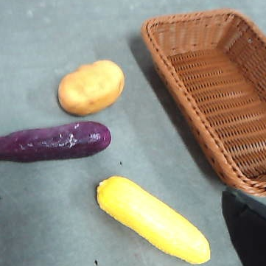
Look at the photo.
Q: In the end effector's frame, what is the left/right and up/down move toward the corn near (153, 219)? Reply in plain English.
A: 4.4 centimeters right and 13.2 centimeters down to line up with the corn near (153, 219).
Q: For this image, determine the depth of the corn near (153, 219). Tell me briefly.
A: Maybe 34.2 centimeters.
